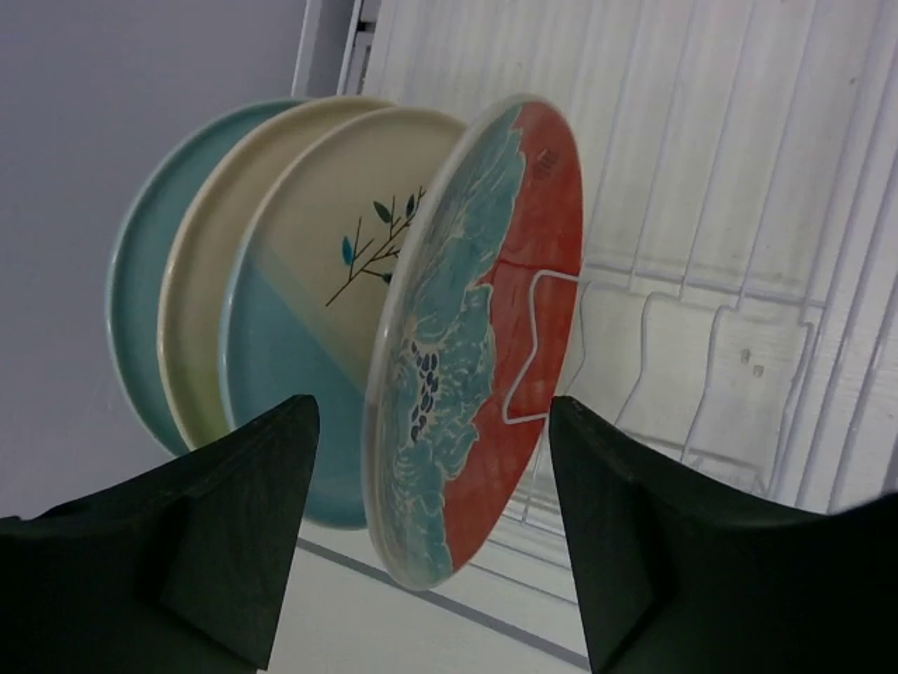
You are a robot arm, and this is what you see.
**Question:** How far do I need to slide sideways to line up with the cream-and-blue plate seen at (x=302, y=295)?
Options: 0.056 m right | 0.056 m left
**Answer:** 0.056 m left

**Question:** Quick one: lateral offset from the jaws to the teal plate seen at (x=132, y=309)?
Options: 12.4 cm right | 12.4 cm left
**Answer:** 12.4 cm left

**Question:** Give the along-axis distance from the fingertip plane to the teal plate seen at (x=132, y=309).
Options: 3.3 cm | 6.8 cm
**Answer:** 6.8 cm

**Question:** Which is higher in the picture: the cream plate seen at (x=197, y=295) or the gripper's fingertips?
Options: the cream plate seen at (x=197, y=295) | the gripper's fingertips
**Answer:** the cream plate seen at (x=197, y=295)

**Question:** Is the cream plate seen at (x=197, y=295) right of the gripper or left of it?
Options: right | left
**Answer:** left

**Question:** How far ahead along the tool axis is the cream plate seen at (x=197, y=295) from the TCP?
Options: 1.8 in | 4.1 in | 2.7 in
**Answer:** 2.7 in

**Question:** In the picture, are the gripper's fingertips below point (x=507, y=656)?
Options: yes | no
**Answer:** no

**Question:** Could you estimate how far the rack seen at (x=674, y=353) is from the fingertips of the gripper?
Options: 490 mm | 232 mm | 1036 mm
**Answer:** 232 mm

